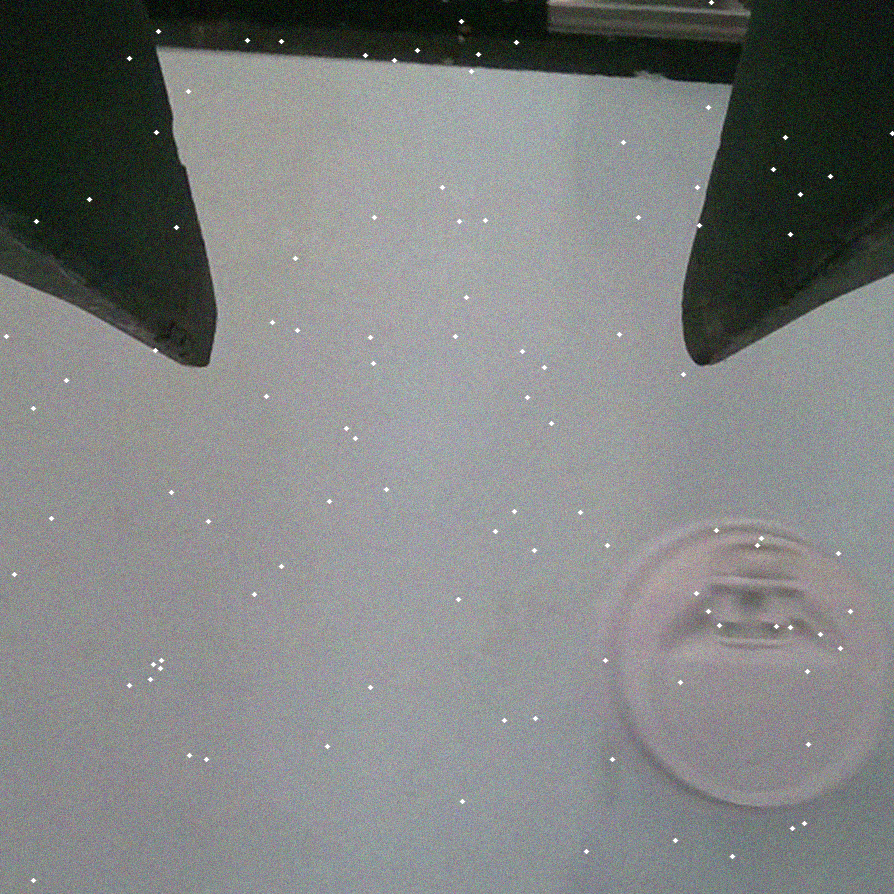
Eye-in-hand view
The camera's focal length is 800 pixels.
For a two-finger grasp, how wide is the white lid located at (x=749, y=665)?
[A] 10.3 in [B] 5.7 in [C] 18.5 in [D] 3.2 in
D
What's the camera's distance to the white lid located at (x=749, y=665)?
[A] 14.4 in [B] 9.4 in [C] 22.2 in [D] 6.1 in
B
